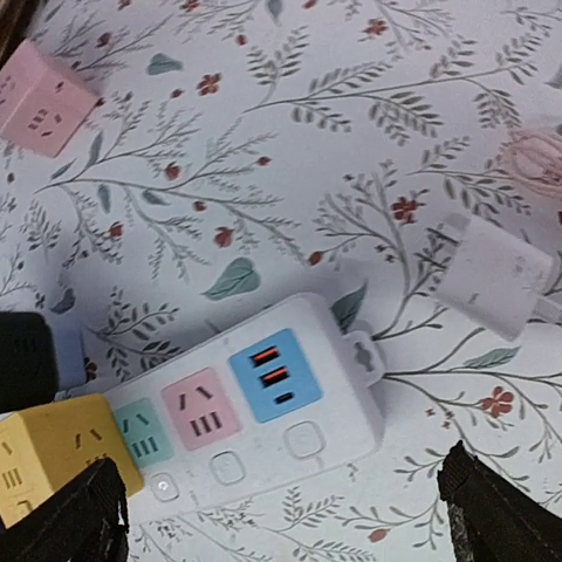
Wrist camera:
Prompt: If a zoomed-in crop is centered on the white power strip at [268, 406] and I want it on the yellow plug at [36, 450] instead, which way do I slide the crop, left or right?
Response: Left

Prompt: To swap the white power strip and the yellow plug at [36, 450], which way should someone at the camera slide the white power strip, right or left?
Response: Left

